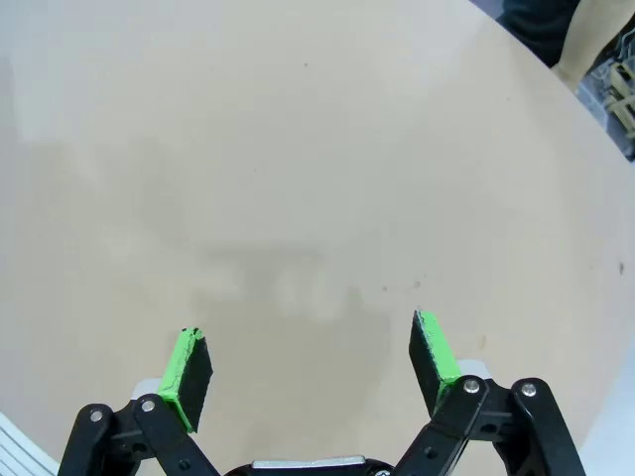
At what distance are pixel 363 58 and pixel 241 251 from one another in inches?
7.77

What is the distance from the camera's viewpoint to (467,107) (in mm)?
300

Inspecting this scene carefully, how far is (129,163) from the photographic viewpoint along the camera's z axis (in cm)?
23.8

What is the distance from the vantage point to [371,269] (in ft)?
0.863

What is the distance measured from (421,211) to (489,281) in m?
0.087

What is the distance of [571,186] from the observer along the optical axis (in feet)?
1.037

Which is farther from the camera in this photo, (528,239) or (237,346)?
(528,239)

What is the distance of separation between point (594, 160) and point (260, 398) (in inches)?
17.29

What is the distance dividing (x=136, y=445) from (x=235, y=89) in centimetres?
25.4

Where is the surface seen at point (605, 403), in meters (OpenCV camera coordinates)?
(0.348, 0.192, 0.301)

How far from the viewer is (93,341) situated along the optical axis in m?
0.218

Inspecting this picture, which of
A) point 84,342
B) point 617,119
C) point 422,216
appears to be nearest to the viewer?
point 84,342

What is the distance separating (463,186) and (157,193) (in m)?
0.246

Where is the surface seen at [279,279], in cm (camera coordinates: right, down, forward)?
(-2.7, 2.4, 25.0)

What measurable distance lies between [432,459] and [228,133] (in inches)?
9.75

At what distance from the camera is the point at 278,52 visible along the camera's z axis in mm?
271

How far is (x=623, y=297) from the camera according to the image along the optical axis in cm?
32.0

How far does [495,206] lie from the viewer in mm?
292

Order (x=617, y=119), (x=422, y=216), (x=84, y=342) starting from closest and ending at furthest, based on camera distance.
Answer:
1. (x=84, y=342)
2. (x=422, y=216)
3. (x=617, y=119)

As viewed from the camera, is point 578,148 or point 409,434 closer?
point 409,434

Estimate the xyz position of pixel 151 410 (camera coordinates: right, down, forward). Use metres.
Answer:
(-0.046, 0.045, 0.084)

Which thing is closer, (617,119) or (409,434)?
(409,434)

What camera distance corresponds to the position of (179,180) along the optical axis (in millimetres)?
244
